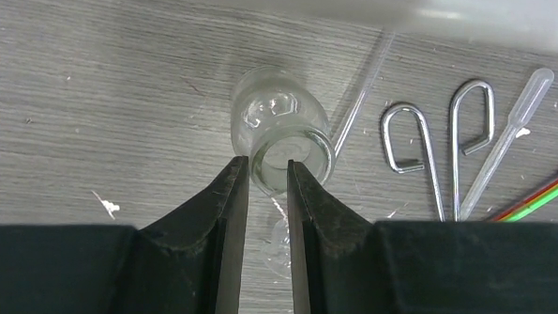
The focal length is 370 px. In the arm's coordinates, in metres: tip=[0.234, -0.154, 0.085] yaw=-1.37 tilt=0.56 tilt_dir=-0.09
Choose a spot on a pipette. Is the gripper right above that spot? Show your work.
Pipette: at (538, 85)
Spot straight below the gripper: (265, 166)
Offset right in the image ≈ 0.188 m
Offset up in the image ≈ 0.013 m
Image right, in the arm's axes = (cos(yaw), sin(yaw)) = (cos(-1.37), sin(-1.37)) = (0.199, -0.980)
Image up, in the arm's axes = (-sin(yaw), cos(yaw)) = (0.980, 0.199)
Move = offset right · image right + offset up · image up = 0.188 · (0.199, -0.980) + 0.013 · (0.980, 0.199) = (0.050, -0.182) m
Target = tip + move = (0.234, -0.154) + (0.050, -0.182) = (0.284, -0.336) m
Length of the move = √(0.050² + (-0.182)²) = 0.189 m
Lined up (within 0.02 m)? 0.189 ≥ 0.02, so no
